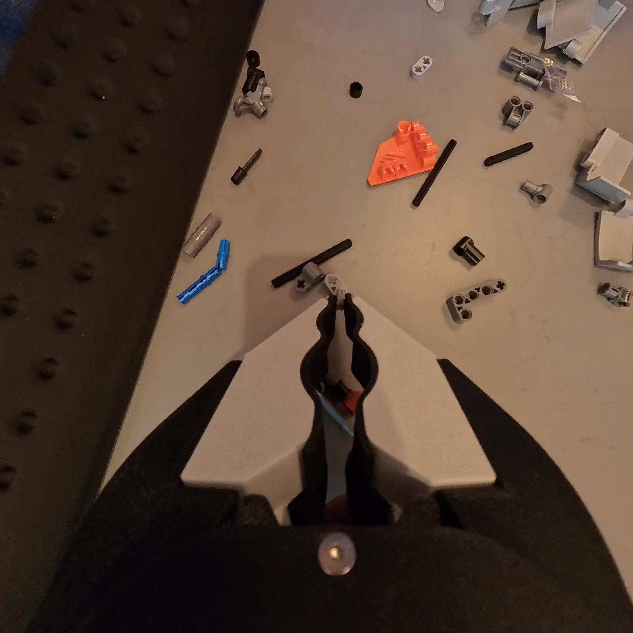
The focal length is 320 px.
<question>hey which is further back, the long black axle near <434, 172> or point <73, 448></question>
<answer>long black axle near <434, 172></answer>
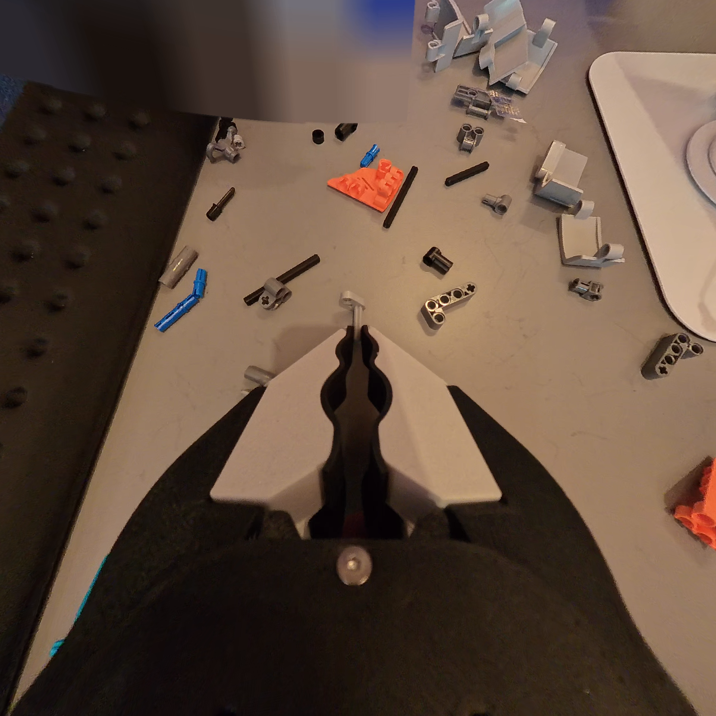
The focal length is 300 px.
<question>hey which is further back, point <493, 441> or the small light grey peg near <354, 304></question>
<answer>small light grey peg near <354, 304></answer>
